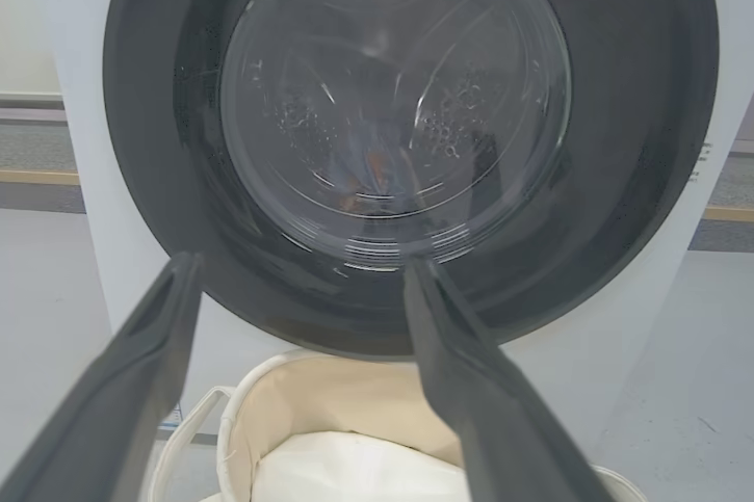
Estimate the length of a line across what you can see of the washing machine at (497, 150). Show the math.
Physical size ≈ 58.0 cm
Endpoints: (75, 150), (728, 150)
Size in pixels = 728 - 75 = 653 px
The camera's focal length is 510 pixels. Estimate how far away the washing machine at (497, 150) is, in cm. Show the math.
Distance = focal length * physical size / size in pixels = 510 * 58.0 / 653 = 45.3 cm
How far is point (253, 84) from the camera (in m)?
0.45
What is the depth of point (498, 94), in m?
0.43
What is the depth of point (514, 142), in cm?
45.0
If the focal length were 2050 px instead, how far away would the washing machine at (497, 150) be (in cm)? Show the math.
Distance = focal length * physical size / size in pixels = 2050 * 58.0 / 653 = 182.1 cm
